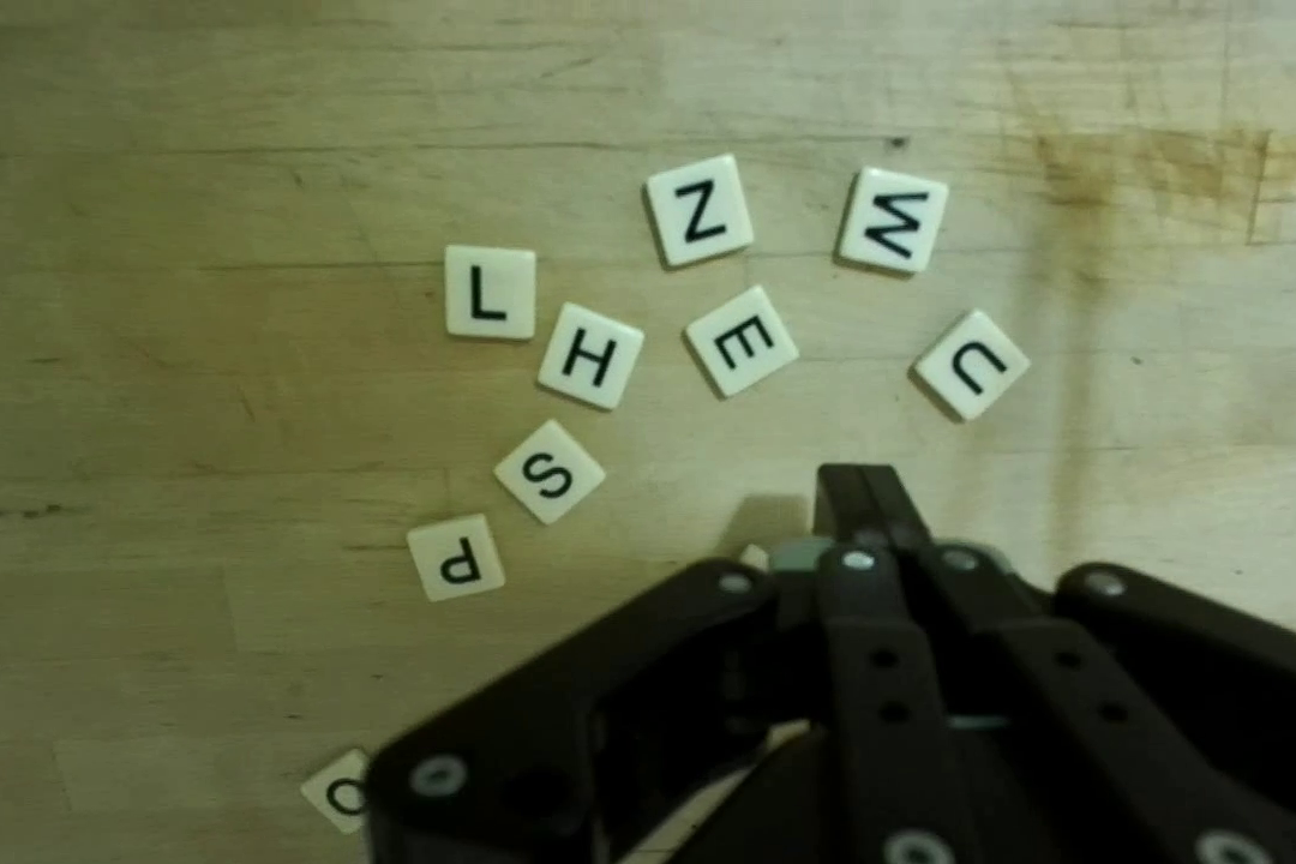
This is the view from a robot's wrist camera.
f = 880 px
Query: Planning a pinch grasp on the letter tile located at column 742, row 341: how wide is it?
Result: Roughly 20 millimetres.
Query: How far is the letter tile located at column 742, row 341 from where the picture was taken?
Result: Roughly 191 millimetres.
